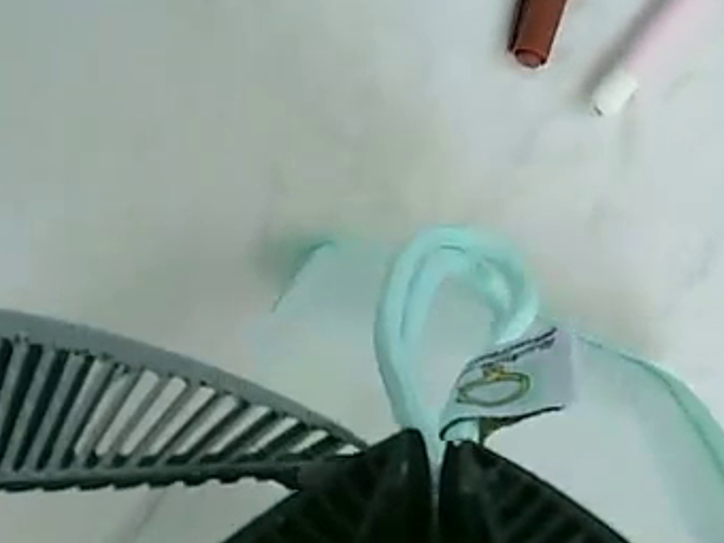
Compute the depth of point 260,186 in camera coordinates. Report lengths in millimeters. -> Its depth is about 301 millimeters.
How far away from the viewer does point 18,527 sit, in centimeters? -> Looks like 29.1 centimeters.
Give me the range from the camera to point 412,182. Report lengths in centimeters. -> Roughly 30.0 centimeters.
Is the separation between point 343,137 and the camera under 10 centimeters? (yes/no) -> no
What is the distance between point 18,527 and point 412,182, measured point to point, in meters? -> Around 0.153 meters.
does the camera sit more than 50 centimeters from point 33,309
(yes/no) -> no
